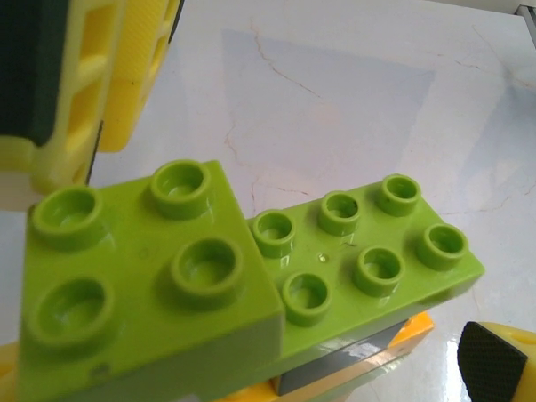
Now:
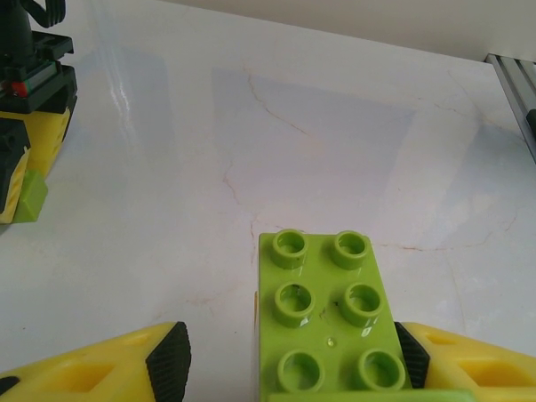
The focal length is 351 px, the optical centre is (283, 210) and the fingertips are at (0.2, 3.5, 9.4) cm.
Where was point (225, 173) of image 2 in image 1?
[227, 134]
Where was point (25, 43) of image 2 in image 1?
out of view
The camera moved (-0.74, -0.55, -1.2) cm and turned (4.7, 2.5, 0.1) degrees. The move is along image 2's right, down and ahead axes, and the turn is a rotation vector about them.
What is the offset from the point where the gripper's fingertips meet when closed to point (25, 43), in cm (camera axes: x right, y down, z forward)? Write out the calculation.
Match in image 1: out of view, so can't triangulate
Depth by eye ≈ 17.5 cm
Right of the camera ≈ -13.0 cm
Down from the camera ≈ -8.4 cm
Offset = (right, down, depth) - fingertips = (-13.0, -8.4, 17.5) - (0.2, 3.5, 9.4) = (-13.2, -11.9, 8.1) cm
Would closing now pinch that exact spot? no
